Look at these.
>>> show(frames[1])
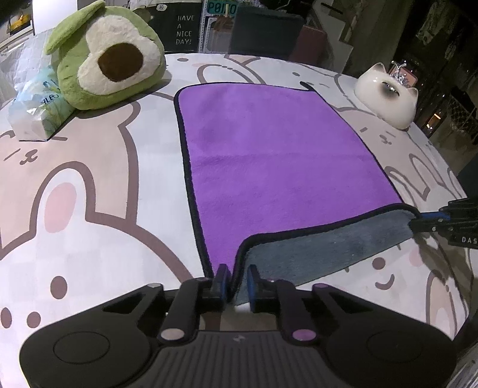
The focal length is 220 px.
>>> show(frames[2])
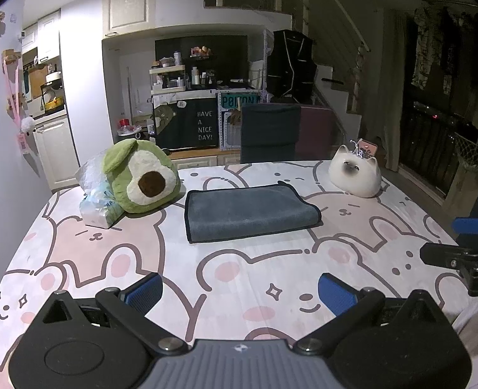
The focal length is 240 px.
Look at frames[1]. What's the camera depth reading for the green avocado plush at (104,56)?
20.0cm
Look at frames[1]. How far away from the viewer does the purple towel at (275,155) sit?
25.4cm
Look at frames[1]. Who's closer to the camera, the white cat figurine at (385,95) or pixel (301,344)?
Pixel (301,344)
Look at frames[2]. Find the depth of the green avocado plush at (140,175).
52.4cm
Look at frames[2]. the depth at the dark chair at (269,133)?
138.5cm
